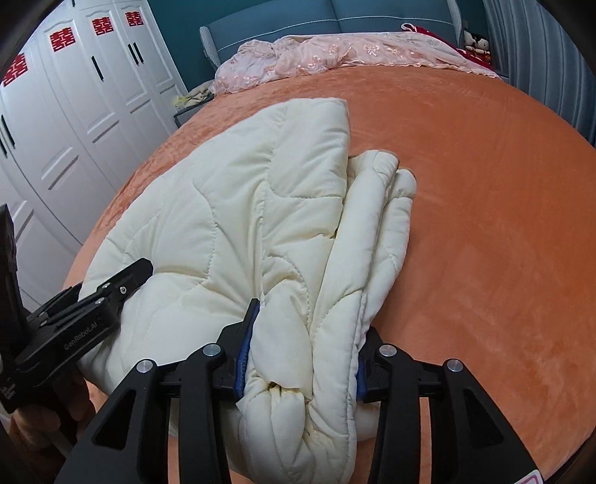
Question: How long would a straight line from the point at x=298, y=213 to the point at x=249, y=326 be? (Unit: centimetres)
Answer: 6.1 centimetres

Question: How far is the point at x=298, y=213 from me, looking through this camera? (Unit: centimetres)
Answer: 11.9 centimetres

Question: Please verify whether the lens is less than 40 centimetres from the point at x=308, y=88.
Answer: no

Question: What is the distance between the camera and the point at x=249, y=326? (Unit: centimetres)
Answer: 9.4 centimetres

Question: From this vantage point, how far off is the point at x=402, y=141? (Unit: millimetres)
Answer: 317 millimetres

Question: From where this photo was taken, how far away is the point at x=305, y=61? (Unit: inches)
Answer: 35.5 inches

